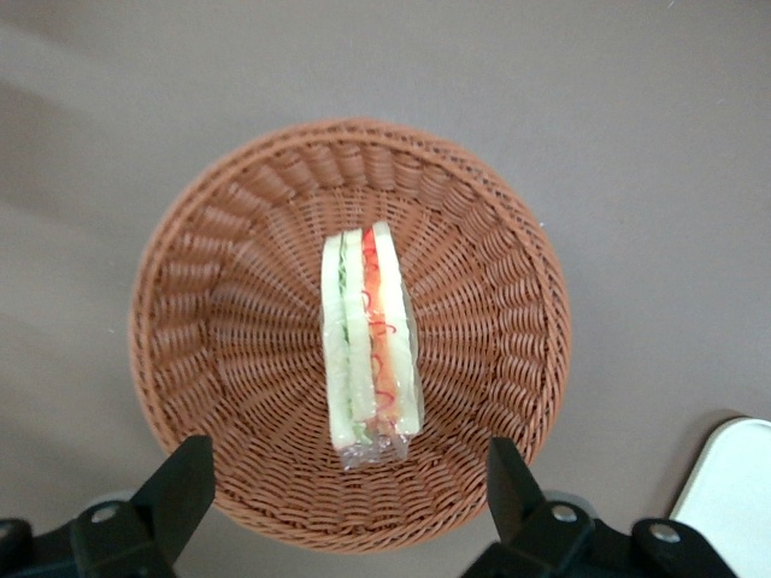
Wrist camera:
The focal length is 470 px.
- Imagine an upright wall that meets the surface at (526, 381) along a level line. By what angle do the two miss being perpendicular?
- 65°
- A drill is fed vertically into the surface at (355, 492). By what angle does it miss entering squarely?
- 55°
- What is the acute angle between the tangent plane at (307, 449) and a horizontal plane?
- 5°
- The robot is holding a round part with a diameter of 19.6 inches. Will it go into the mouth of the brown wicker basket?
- no
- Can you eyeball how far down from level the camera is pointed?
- 85°
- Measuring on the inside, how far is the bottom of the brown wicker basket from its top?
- 1.8 inches
